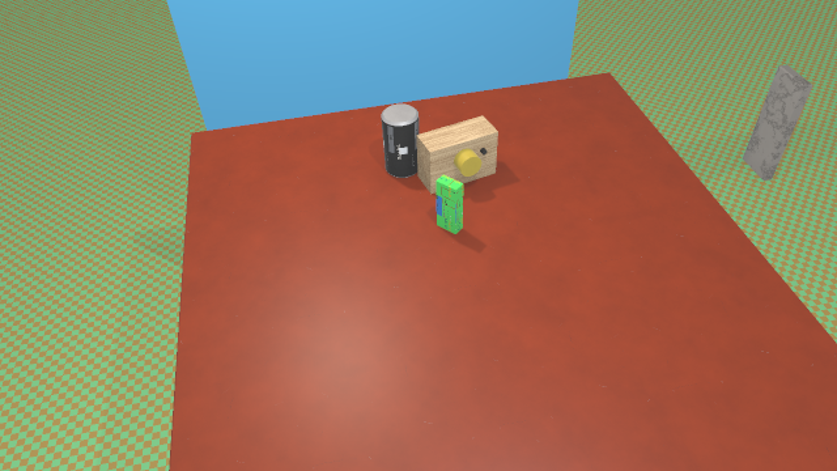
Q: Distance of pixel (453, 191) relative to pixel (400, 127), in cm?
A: 17.1
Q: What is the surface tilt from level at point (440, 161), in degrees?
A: 90
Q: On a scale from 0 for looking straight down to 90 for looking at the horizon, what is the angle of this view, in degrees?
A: 46
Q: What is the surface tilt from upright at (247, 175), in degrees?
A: 90
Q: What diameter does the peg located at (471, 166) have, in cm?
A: 4.1
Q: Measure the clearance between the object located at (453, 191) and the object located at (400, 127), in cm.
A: 12.8
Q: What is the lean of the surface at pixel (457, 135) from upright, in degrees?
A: 90
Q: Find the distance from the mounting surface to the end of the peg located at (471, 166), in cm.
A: 2.6
